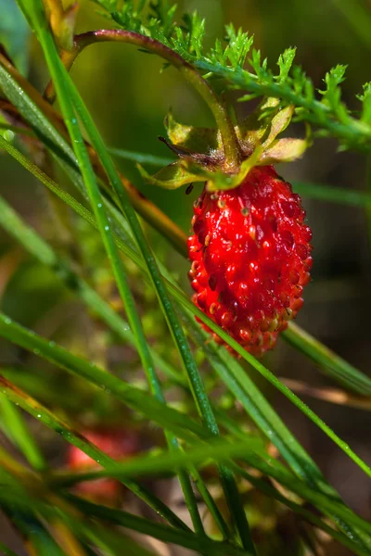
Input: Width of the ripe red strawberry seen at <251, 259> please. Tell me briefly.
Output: Somewhere near 1.0 cm.
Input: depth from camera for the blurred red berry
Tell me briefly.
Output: 10.8 cm.
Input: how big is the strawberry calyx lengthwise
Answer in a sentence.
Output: I'd put the strawberry calyx at 1.4 cm.
